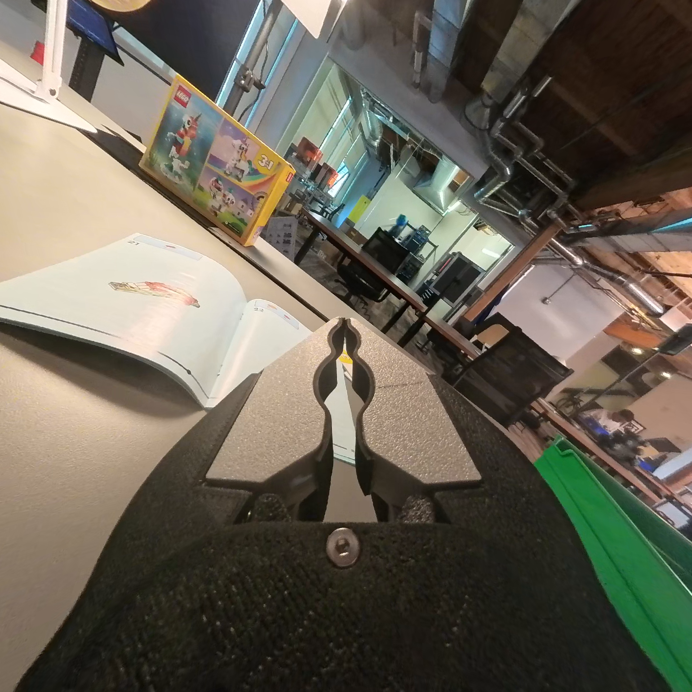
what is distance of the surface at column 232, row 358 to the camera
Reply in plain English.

I'd say 23 cm.

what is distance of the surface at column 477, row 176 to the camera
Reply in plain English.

I'd say 430 cm.

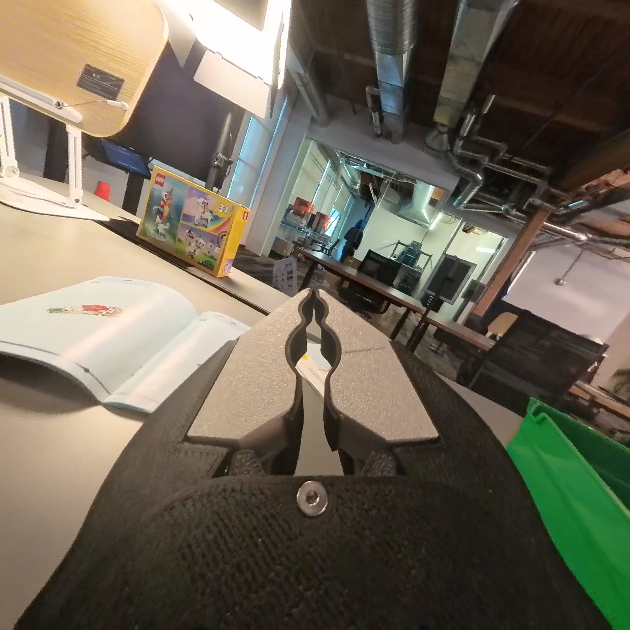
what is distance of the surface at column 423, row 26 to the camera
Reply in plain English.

I'd say 272 cm.

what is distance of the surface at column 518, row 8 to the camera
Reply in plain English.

I'd say 236 cm.

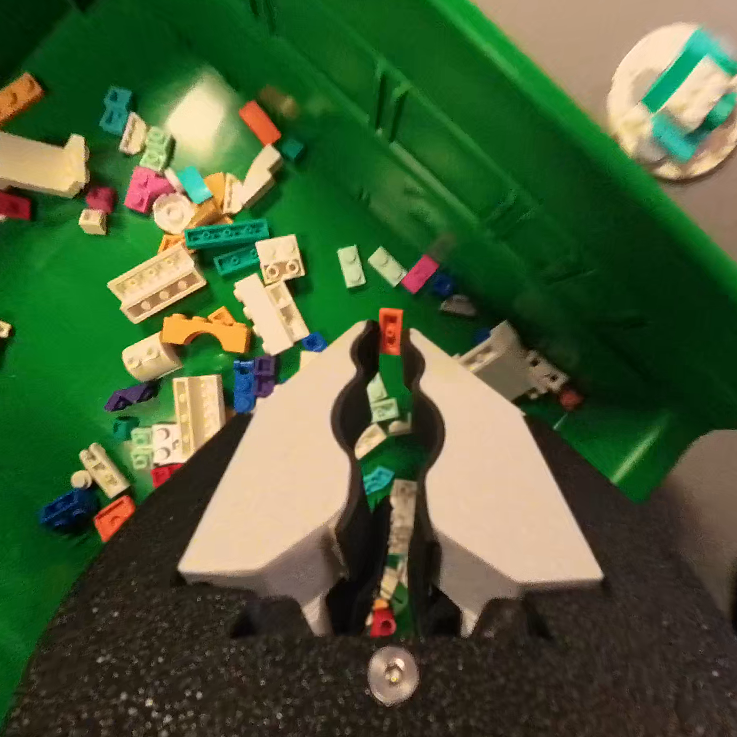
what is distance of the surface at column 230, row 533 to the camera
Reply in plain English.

I'd say 7 cm.

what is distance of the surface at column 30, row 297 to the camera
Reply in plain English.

I'd say 18 cm.

